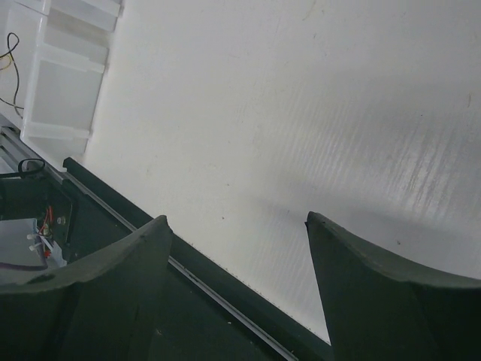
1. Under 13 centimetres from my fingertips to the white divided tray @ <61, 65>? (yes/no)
No.
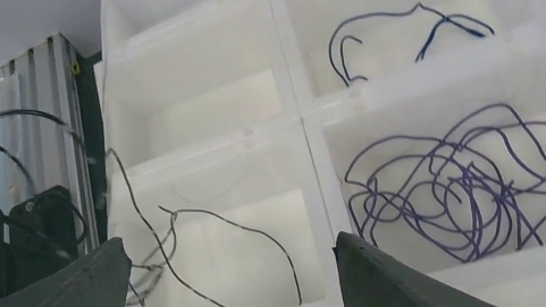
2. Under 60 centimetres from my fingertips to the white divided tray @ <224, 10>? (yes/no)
Yes.
